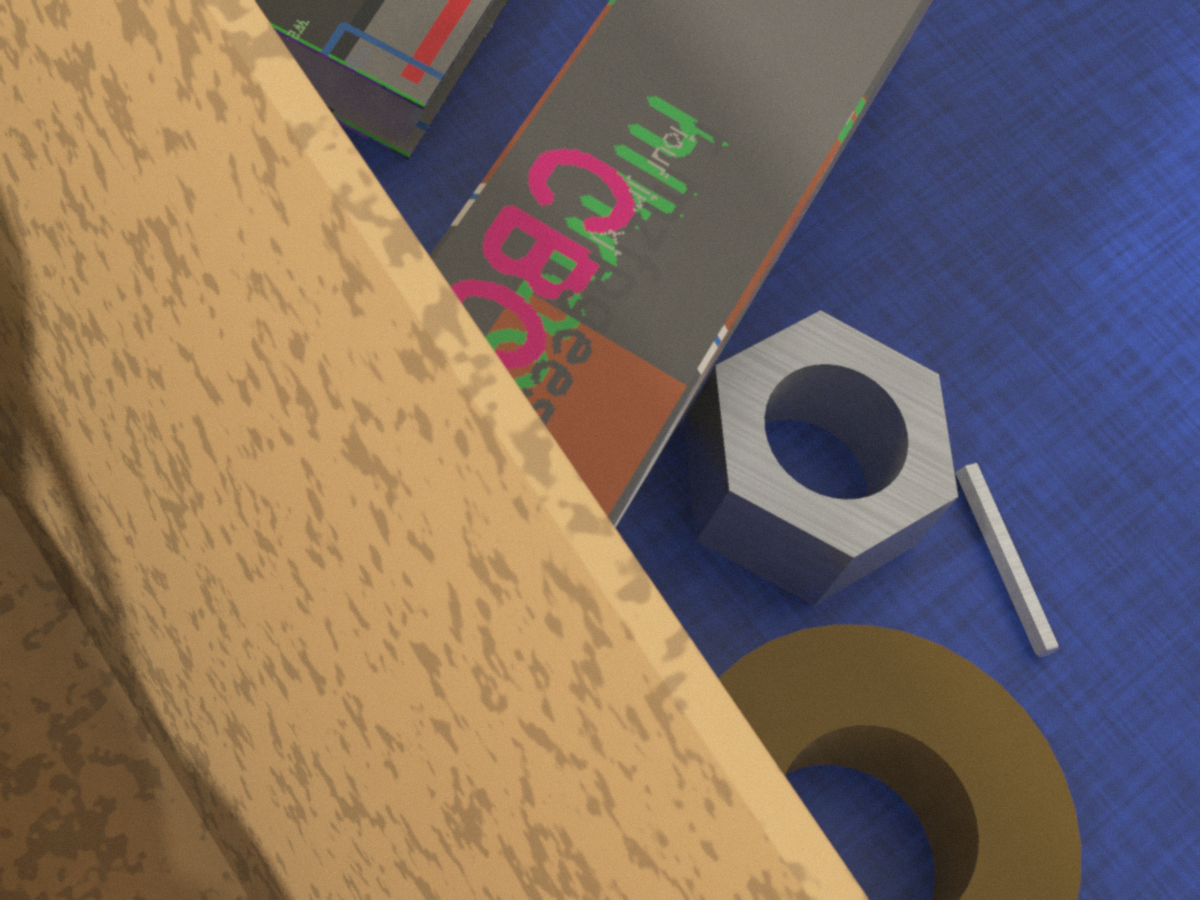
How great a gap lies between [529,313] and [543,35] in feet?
0.44

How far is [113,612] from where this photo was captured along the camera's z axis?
0.34 metres

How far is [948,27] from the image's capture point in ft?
1.48

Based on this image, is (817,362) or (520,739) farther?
(817,362)

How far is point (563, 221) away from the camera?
31.4 centimetres

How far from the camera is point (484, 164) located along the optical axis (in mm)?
414

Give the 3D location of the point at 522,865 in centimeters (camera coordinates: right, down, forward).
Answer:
(-0.8, 4.2, 23.9)

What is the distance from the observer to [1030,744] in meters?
0.37

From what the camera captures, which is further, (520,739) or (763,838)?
(520,739)

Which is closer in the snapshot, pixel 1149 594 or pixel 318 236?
pixel 318 236

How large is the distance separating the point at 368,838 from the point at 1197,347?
21.4 centimetres

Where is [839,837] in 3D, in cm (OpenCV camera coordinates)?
(3.8, 6.1, 37.3)

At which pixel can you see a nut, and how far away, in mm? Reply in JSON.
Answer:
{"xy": [843, 403], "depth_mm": 397}

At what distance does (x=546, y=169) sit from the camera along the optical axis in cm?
31.7

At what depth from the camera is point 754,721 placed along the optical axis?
0.36m

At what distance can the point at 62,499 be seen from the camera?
1.094 feet

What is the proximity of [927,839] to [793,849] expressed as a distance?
0.642 feet

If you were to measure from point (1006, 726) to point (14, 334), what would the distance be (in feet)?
0.53
